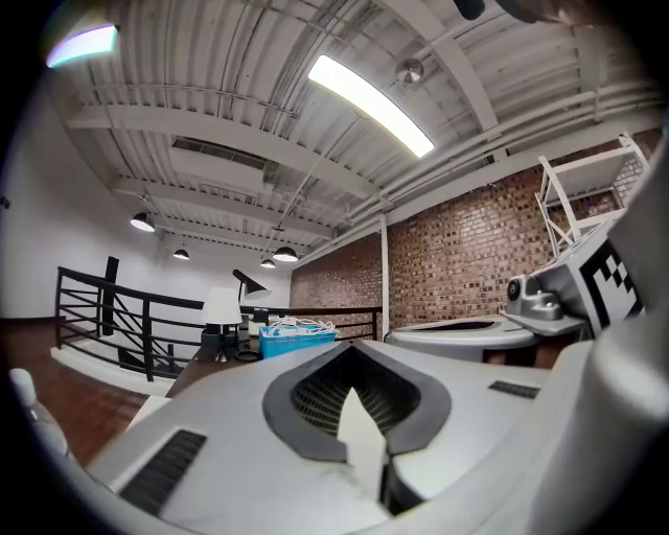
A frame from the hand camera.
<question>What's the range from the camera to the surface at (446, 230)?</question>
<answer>1.74 m</answer>
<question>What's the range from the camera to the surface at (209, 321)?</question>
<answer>0.55 m</answer>
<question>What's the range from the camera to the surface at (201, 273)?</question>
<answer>3.69 m</answer>
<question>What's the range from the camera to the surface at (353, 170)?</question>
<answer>2.07 m</answer>
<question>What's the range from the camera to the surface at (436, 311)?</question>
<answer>1.70 m</answer>
